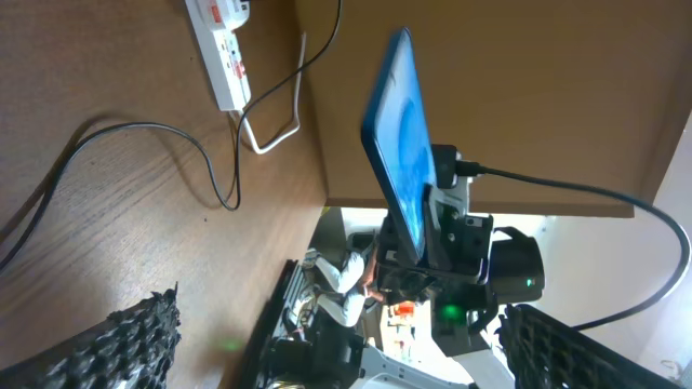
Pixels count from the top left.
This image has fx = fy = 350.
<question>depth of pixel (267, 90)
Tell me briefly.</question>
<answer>In camera coordinates, pixel (267, 90) has a depth of 62cm.</answer>
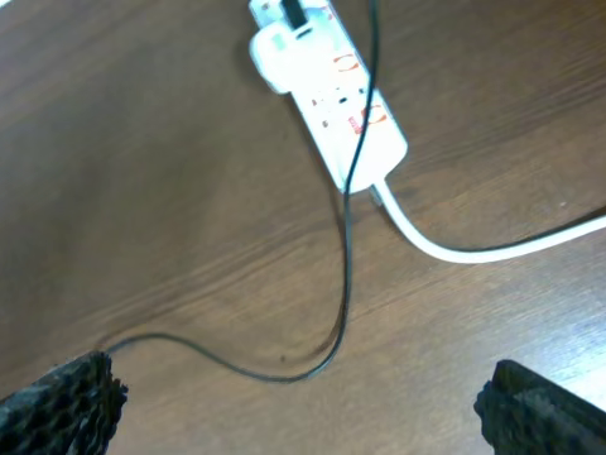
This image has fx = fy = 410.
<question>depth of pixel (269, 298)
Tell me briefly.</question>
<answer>In camera coordinates, pixel (269, 298) has a depth of 36cm.</answer>
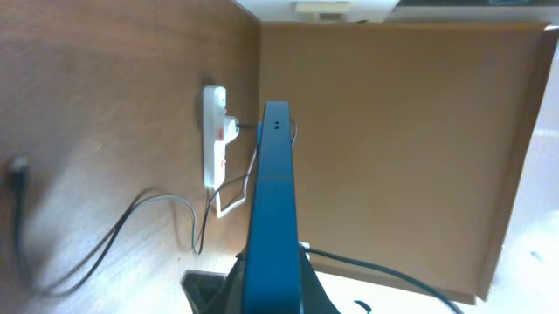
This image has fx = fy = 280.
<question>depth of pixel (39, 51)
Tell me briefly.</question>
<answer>In camera coordinates, pixel (39, 51) has a depth of 24cm.</answer>
